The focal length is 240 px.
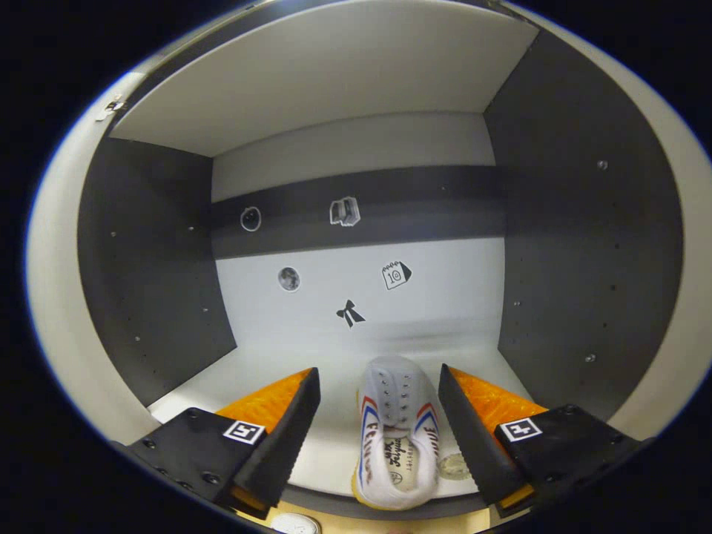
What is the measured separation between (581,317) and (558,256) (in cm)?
7.0

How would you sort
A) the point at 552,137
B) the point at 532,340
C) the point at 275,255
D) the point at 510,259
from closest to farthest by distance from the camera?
1. the point at 552,137
2. the point at 532,340
3. the point at 510,259
4. the point at 275,255

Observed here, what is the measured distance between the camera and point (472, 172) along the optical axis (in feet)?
0.964

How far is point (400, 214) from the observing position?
0.331 m

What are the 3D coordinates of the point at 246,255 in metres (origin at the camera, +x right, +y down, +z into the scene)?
(-0.195, -0.024, 0.390)

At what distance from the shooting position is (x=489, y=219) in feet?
0.985

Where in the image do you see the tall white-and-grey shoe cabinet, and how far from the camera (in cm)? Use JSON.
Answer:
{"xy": [569, 245], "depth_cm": 13.8}

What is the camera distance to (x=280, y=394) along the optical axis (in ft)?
0.358

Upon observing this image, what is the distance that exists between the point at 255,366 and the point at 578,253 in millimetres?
480

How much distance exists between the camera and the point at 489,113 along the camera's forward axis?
235mm

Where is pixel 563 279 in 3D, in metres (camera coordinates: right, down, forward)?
(0.183, 0.011, 0.151)

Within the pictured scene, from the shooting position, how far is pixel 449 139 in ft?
0.956

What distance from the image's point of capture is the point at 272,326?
0.406m

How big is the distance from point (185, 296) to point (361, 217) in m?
0.327

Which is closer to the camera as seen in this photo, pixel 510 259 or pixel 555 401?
pixel 555 401

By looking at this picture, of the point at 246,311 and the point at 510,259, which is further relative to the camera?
the point at 246,311

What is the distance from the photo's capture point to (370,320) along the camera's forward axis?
368 millimetres

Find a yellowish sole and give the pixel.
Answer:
[360, 489]

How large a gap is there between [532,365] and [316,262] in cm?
34.4
